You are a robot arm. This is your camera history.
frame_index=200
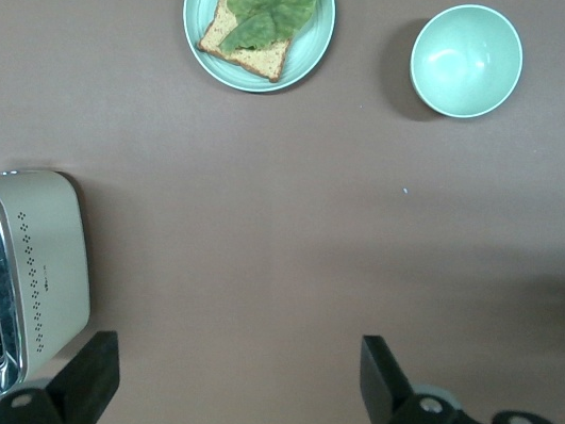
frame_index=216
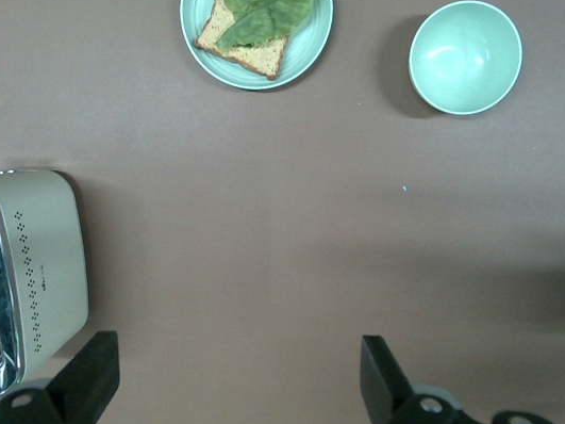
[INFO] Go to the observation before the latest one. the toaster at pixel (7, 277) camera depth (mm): 441
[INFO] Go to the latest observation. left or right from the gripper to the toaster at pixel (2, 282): left
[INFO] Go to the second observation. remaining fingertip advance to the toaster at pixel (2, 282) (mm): 272
